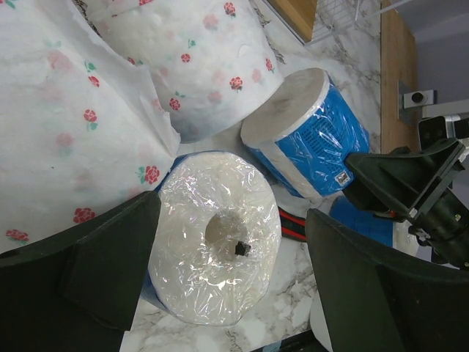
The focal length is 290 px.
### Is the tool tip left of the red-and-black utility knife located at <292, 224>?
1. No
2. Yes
2

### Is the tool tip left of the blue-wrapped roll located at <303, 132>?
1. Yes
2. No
1

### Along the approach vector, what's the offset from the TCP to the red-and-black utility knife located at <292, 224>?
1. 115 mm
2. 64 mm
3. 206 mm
1

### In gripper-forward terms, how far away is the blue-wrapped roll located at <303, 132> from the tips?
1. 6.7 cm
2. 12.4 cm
2

